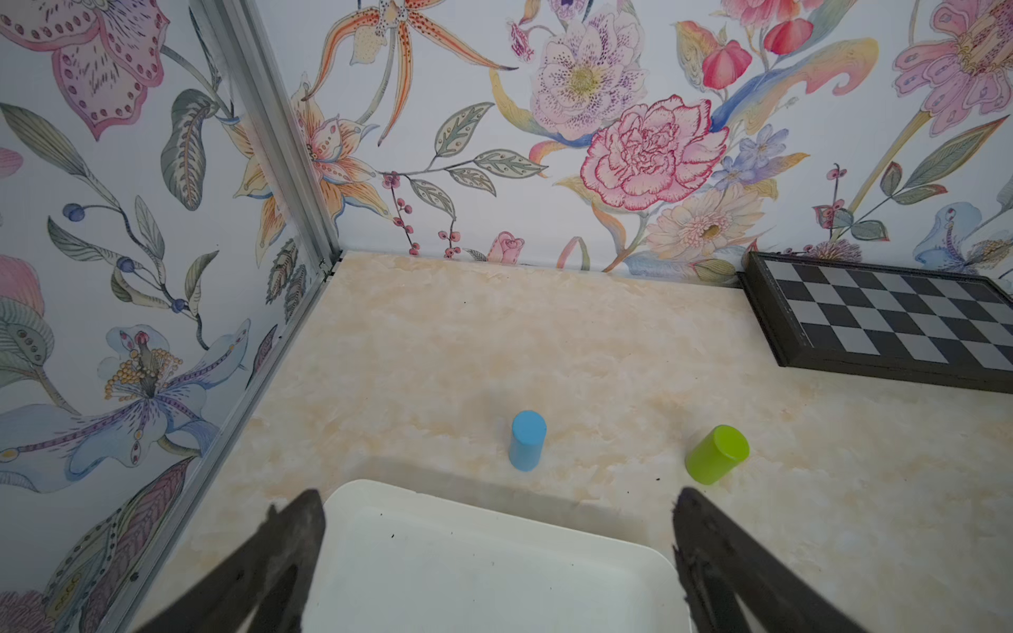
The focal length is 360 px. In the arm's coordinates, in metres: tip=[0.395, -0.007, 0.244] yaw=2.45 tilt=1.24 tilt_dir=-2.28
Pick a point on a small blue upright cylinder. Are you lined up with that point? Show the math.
Small blue upright cylinder: pixel (528, 439)
Spot straight below the gripper: (488, 617)
Gap right in the image ~ 0.030 m
Gap up in the image ~ 0.103 m
Image right, in the arm's axes = (cos(yaw), sin(yaw)) = (cos(2.45), sin(2.45)) = (-0.770, 0.638)
Image up, in the arm's axes = (-sin(yaw), cos(yaw)) = (-0.638, -0.770)
Move = gap right * image right + gap up * image up = 0.030 * (-0.770, 0.638) + 0.103 * (-0.638, -0.770) = (-0.089, -0.060) m
New position = tip + move = (0.395, -0.007) + (-0.089, -0.060) = (0.306, -0.067) m
Length of the move = sqrt((-0.089)**2 + (-0.060)**2) = 0.107 m
Lined up (within 0.02 m)? 0.107 >= 0.02, so no
